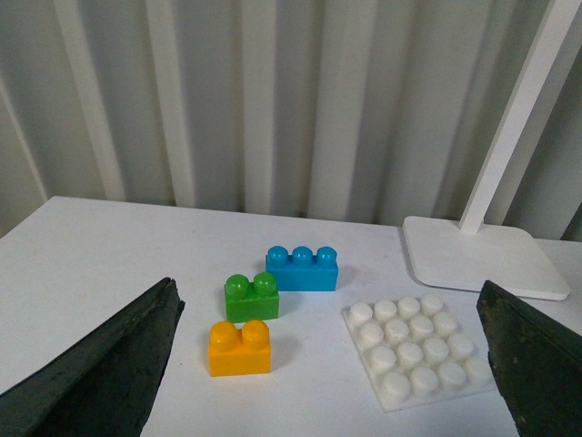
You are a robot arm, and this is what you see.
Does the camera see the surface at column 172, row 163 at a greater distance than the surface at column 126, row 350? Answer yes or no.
Yes.
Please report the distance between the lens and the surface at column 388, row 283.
~532 millimetres.
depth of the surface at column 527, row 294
~513 millimetres.
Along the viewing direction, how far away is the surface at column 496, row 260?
~569 millimetres.
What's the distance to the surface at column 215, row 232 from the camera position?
~622 millimetres.
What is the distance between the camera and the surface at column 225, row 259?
~559 millimetres.
